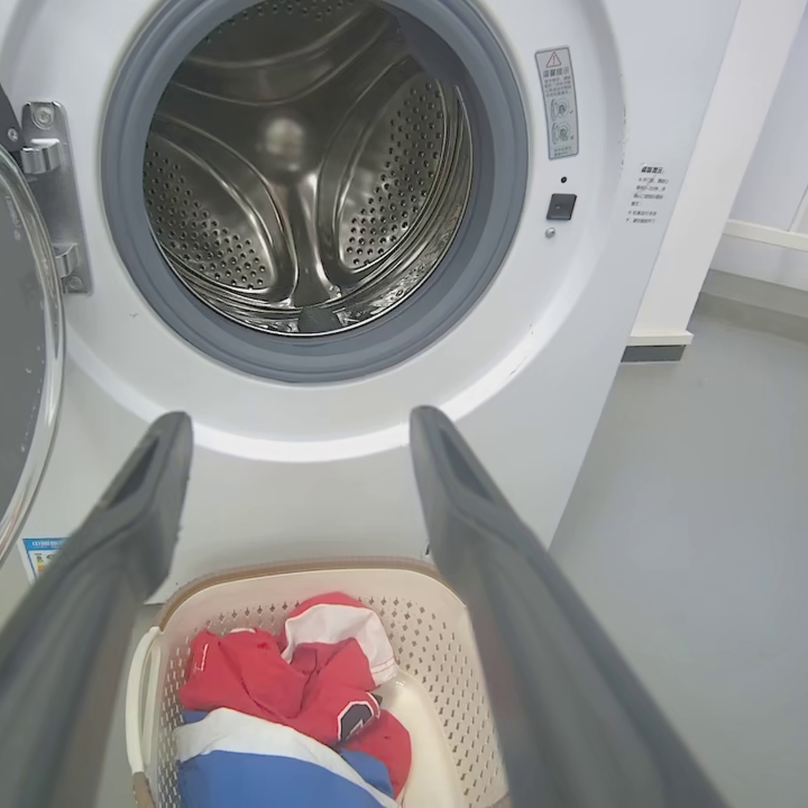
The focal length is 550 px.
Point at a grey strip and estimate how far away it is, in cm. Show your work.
Pixel: (556, 100)
Opposite edges: (552, 49), (567, 158)
Span in pixels = sqrt((567 - 552)^2 + (158 - 49)^2) = 110 px
Physical span: about 8.3 cm
Depth = focal length * physical span / span in pixels = 550 * 8.3 / 110 = 41.5 cm
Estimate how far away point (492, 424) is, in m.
0.561
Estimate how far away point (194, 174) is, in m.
0.776
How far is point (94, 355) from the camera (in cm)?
48.3
